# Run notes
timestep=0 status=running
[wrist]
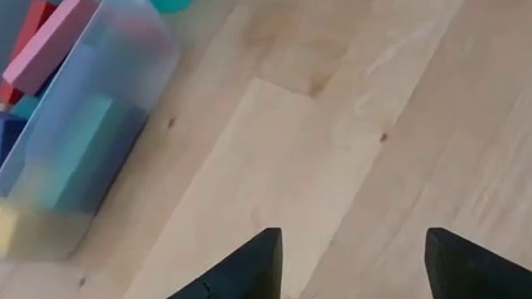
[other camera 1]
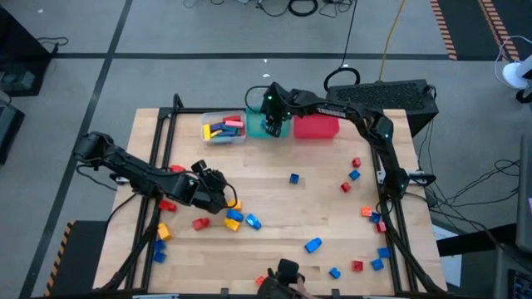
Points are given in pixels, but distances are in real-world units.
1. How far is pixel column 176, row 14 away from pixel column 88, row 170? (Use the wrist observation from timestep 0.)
Around 13.0 centimeters.
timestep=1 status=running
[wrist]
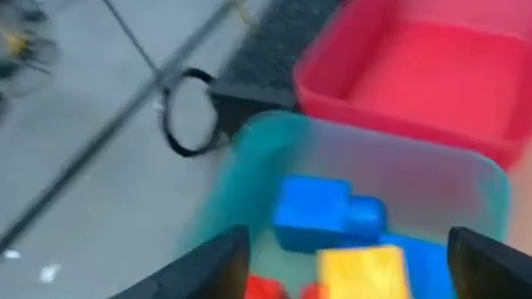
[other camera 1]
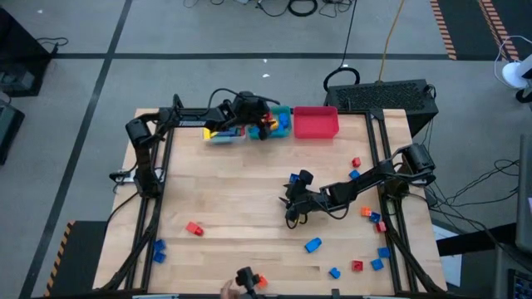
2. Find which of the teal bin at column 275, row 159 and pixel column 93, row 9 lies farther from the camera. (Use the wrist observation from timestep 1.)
Pixel column 93, row 9.
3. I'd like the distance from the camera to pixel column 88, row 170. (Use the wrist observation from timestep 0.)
Around 25.1 centimeters.
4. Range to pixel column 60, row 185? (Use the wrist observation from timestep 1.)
Around 145.1 centimeters.
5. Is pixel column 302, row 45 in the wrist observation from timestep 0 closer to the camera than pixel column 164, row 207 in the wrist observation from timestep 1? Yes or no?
Yes.
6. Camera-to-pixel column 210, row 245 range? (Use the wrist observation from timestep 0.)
Around 21.9 centimeters.
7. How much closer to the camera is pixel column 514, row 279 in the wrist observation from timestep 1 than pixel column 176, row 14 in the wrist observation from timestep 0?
23.6 centimeters.
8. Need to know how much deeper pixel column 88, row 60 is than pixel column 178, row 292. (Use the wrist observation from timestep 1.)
Around 182.4 centimeters.
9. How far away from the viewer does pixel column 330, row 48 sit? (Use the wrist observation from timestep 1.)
Around 23.4 centimeters.
